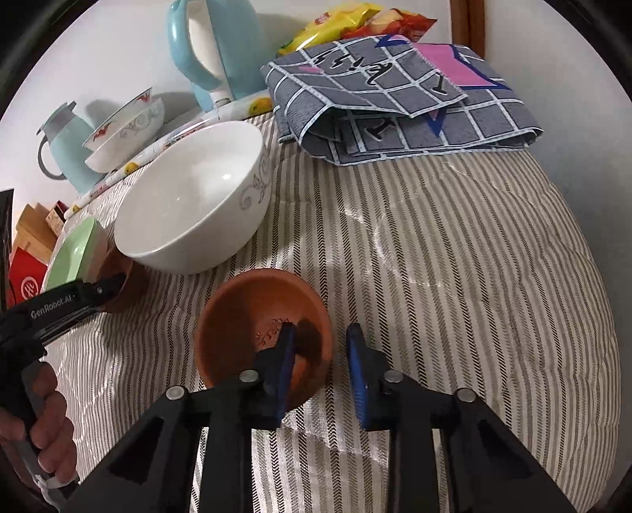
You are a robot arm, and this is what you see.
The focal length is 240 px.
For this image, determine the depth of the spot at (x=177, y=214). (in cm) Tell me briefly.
16.9 cm from the camera.
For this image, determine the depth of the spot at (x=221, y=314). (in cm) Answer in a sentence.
The camera is 12.0 cm from the spot at (x=221, y=314).
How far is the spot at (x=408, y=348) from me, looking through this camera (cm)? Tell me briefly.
11.7 cm from the camera.
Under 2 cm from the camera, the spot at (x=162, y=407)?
No
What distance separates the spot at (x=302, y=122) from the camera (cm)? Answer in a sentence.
I'd estimate 14.8 cm.
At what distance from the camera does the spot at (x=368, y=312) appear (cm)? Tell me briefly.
Depth: 13.0 cm.
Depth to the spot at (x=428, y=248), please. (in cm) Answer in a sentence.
I'd say 14.0 cm.
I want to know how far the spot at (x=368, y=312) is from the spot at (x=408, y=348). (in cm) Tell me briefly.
About 3.0 cm.
